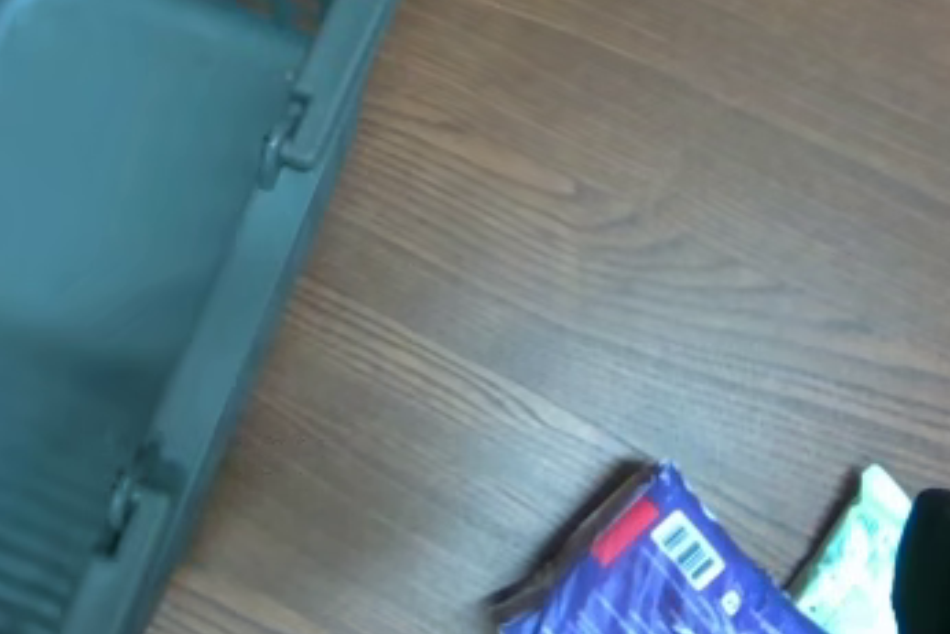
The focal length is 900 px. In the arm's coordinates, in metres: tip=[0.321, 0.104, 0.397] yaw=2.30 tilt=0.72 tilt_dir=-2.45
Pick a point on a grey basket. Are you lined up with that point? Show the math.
Grey basket: at (333, 34)
Going straight down, the gripper lands at: (382, 480)
Error right in the image ≈ -0.017 m
Error up in the image ≈ 0.120 m
Image right, in the arm's axes = (cos(yaw), sin(yaw)) = (cos(2.30), sin(2.30)) = (-0.666, 0.746)
Image up, in the arm's axes = (-sin(yaw), cos(yaw)) = (-0.746, -0.666)
Move = error right × image right + error up × image up = -0.017 × (-0.666, 0.746) + 0.120 × (-0.746, -0.666) = (-0.078, -0.093) m
Target = tip + move = (0.321, 0.104) + (-0.078, -0.093) = (0.243, 0.011) m
Distance to move = √((-0.078)² + (-0.093)²) = 0.121 m
Lined up (within 0.02 m)? 0.121 ≥ 0.02, so no
